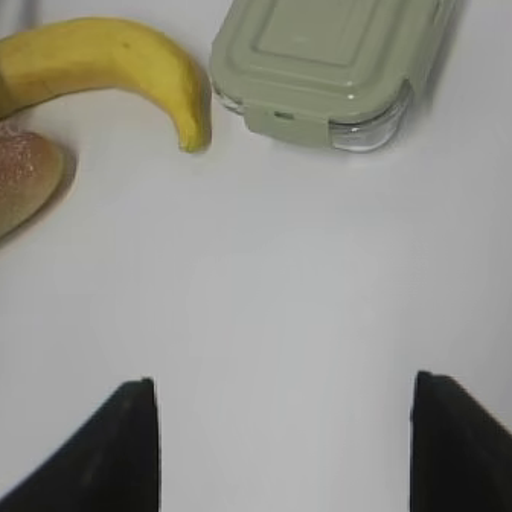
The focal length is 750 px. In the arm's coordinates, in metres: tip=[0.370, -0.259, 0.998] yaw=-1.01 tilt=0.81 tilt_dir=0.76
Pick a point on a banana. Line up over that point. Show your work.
Banana: at (90, 58)
Spot straight below the gripper: (381, 505)
Gap right in the picture ≈ -0.147 m
Gap up in the picture ≈ 0.243 m
Picture right, in the arm's axes = (cos(yaw), sin(yaw)) = (cos(-1.01), sin(-1.01)) = (0.532, -0.847)
Picture up, in the arm's axes = (-sin(yaw), cos(yaw)) = (0.847, 0.532)
Move = gap right × picture right + gap up × picture up = -0.147 × (0.532, -0.847) + 0.243 × (0.847, 0.532) = (0.128, 0.254) m
Target = tip + move = (0.370, -0.259) + (0.128, 0.254) = (0.498, -0.005) m
Distance to move = √(0.128² + 0.254²) = 0.284 m
Lined up before the move (within 0.02 m)? 0.284 ≥ 0.02, so no
